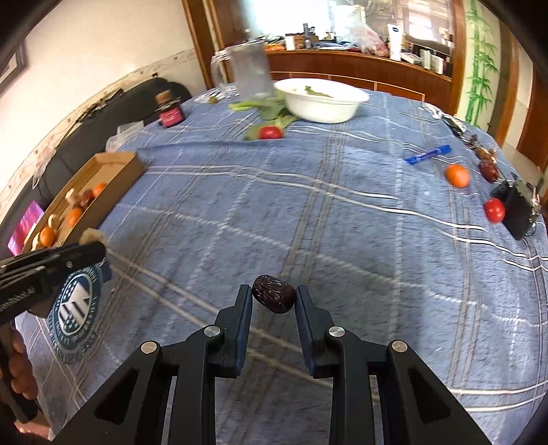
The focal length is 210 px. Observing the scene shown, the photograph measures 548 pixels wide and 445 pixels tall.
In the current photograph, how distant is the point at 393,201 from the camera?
18.0cm

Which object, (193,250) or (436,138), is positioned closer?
(193,250)

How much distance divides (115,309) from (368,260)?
0.230m

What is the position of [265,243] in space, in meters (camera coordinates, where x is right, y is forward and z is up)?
(-0.005, 0.174, -0.006)

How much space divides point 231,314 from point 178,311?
82 millimetres

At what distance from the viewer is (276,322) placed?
5.28 inches

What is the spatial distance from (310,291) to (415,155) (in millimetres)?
238

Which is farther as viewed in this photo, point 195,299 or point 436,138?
point 436,138

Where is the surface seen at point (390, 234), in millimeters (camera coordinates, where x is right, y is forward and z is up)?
(104, 161, 2)

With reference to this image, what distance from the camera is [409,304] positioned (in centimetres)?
12.3

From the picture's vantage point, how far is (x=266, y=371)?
0.115 metres

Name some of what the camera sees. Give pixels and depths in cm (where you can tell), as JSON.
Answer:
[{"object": "clear jug", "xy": [252, 71]}, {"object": "blue wrapper", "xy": [428, 154], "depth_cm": 21.5}, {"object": "dark date", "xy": [274, 297], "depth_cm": 11.2}, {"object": "white bowl", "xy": [322, 106], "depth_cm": 25.1}, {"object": "dark jar", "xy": [170, 114], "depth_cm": 38.0}, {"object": "round blue logo", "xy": [75, 304]}]

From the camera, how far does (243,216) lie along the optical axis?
19.5cm

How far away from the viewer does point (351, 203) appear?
0.614 ft

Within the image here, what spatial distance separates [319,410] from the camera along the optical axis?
0.093 metres

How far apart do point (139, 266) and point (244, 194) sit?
0.131m

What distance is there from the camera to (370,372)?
6.2 centimetres
